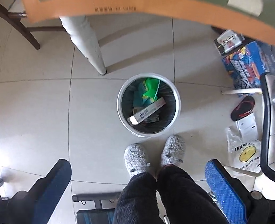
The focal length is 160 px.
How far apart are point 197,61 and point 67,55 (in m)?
0.780

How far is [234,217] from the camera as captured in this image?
64 millimetres

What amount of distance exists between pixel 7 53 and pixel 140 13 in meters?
0.979

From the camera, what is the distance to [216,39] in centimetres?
88.0

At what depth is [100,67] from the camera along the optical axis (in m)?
0.717

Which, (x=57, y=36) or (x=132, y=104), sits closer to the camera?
(x=132, y=104)

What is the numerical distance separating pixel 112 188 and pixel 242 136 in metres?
0.870

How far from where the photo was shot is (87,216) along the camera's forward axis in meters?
0.730

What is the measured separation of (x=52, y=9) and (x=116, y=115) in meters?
0.696

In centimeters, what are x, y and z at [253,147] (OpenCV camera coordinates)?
(72.2, 21.7, 79.8)

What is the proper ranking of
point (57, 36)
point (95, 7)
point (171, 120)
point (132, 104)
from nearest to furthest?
point (95, 7)
point (171, 120)
point (132, 104)
point (57, 36)

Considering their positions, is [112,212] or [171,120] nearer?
[171,120]

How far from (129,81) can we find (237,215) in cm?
57.2

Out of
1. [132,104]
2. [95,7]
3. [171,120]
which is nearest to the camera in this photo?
[95,7]

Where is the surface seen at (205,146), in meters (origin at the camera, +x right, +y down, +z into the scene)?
(0.406, 0.204, 0.892)

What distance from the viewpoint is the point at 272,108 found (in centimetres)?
47.0

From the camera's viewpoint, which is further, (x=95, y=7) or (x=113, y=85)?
(x=113, y=85)

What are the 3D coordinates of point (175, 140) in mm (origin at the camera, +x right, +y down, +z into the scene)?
(205, 153, 838)

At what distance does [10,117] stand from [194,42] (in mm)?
1275

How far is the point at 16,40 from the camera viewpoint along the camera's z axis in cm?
83.2

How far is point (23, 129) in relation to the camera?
824 millimetres

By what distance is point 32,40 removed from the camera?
0.735 meters

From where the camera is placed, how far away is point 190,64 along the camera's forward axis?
89.8 centimetres
